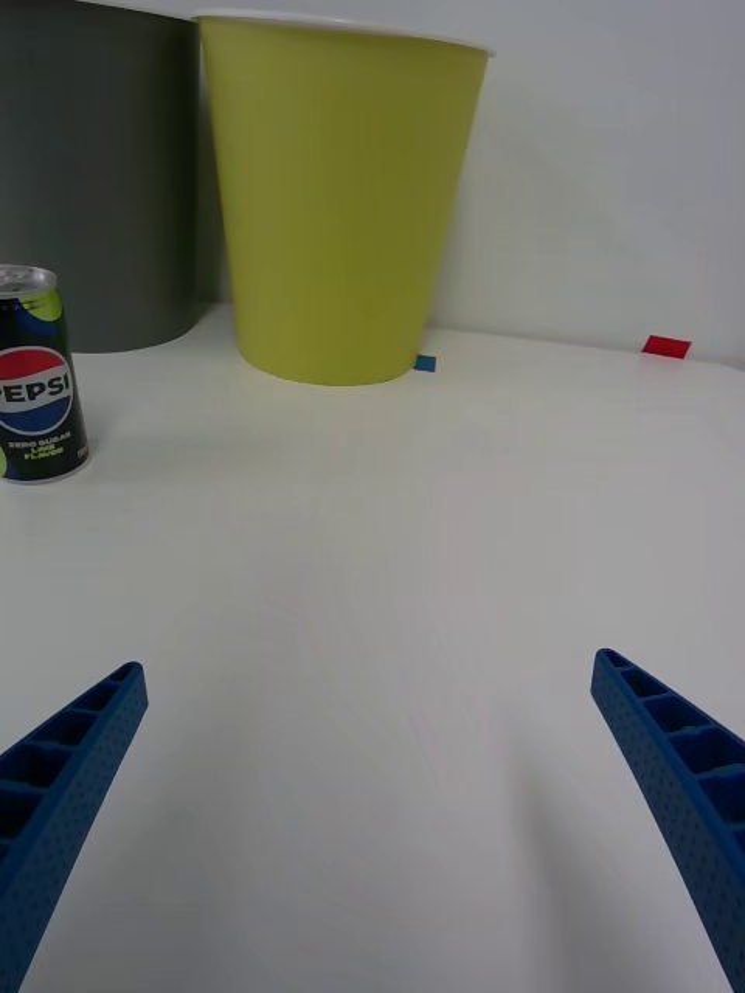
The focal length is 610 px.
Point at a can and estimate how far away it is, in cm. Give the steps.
Position in the image: (39, 394)
Opposite edges: (44, 270), (44, 478)
Size in pixels = 478 - 270 = 208 px
Real size ≈ 10.8 cm
Distance from the camera = focal length × real size / size in pixels = 610 × 10.8 / 208 = 31.7 cm
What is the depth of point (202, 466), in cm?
36.5
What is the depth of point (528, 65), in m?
0.50
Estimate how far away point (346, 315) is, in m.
0.45
